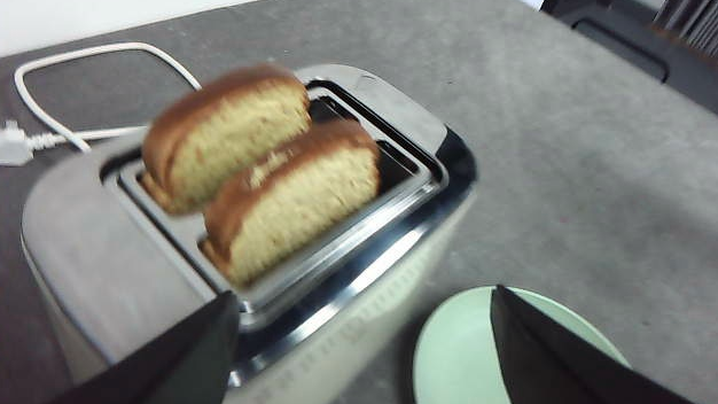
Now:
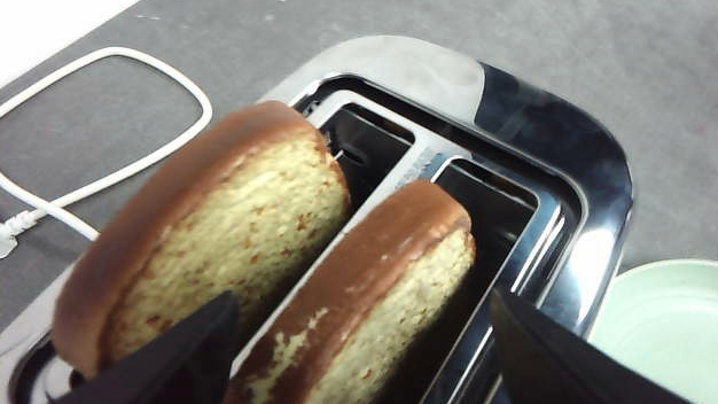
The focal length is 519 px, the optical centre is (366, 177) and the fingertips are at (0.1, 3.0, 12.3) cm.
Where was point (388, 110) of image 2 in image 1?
[347, 105]
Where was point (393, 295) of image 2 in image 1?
[330, 162]
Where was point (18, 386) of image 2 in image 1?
[103, 172]
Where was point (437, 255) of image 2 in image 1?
[357, 157]
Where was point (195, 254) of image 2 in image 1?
[229, 126]
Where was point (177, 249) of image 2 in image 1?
[223, 115]
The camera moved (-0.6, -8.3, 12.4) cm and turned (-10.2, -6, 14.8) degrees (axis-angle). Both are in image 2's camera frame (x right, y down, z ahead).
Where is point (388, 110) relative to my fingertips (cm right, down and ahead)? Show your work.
In image 1: (347, 105)
Lens distortion: small
Without the rotation = (347, 105) rotated by (10.2, 6, -14.8) degrees = (371, 9)
Disparity in y = 9 − 110 = -101 px
Pixels from centre = 9 − 177 = -168 px
Depth = (focal length × move down − pixels from centre × move ahead) ÷ disparity = (519 × (-8.3) − (-168) × 12.4) ÷ (-101) = (-4307.7 − (-2083.2)) ÷ (-101) = -2224.5 ÷ (-101) = 22.0 cm
Right of the camera = (x − centre x) × depth ÷ focal length = (388 − 366) × 22.0 ÷ 519 = 0.9 cm
Down from the camera = (y − centre y) × depth ÷ focal length = (110 − 177) × 22.0 ÷ 519 = -2.8 cm
Offset = (right, down, depth) − fingertips = (0.9, -2.8, 22.0) − (0.1, 3.0, 12.3) = (0.8, -5.8, 9.7) cm
Between the fingers? no
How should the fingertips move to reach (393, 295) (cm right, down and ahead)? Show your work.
In image 1: (330, 162)
Lens distortion: small
Without the rotation = (330, 162) rotated by (10.2, 6, -14.8) degrees = (369, 72)
Disparity in y = 72 − 295 = -223 px
Pixels from centre = 72 − 177 = -105 px
Depth = (focal length × move down − pixels from centre × move ahead) ÷ disparity = (519 × (-8.3) − (-105) × 12.4) ÷ (-223) = (-4307.7 − (-1302)) ÷ (-223) = -3005.7 ÷ (-223) = 13.5 cm
Right of the camera = (x − centre x) × depth ÷ focal length = (393 − 366) × 13.5 ÷ 519 = 0.7 cm
Down from the camera = (y − centre y) × depth ÷ focal length = (295 − 177) × 13.5 ÷ 519 = 3.1 cm
Offset = (right, down, depth) − fingertips = (0.7, 3.1, 13.5) − (0.1, 3.0, 12.3) = (0.6, 0.1, 1.2) cm
Between the fingers? maybe
